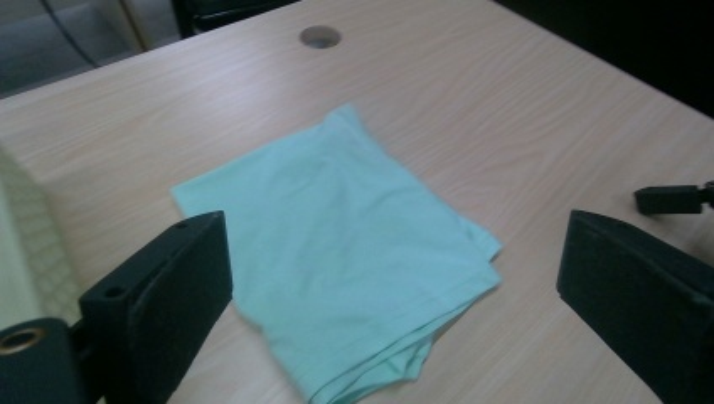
The distance between the lens and the surface at <32, 31> is 1.452 m.
Looking at the surface at <164, 261> and the surface at <108, 207>, what sits nearer the lens is the surface at <164, 261>.
The surface at <32, 31> lies at a distance from the surface at <142, 42> of about 0.486 m.
Between the surface at <142, 42> and the surface at <164, 56>, the one lying at greater depth is the surface at <142, 42>.
The surface at <339, 283> is at a depth of 0.249 m.
The camera is separated from the surface at <14, 155> by 0.308 m.
